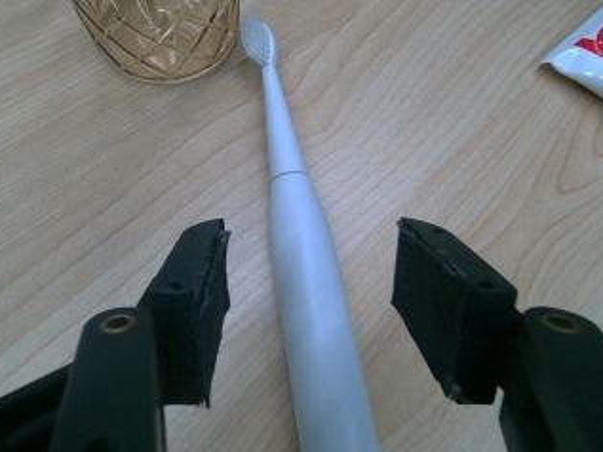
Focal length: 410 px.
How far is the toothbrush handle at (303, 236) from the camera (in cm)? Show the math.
Actual span ≈ 2.3 cm
Opposite edges: (270, 244), (329, 231)
Span in the image = √((329 − 270)² + (244 − 231)²) = 60 px
Distance = focal length × actual span / span in the image = 410 × 2.3 / 60 = 15.7 cm
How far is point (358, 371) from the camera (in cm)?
14.1
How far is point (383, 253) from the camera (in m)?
0.170
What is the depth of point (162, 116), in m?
0.189
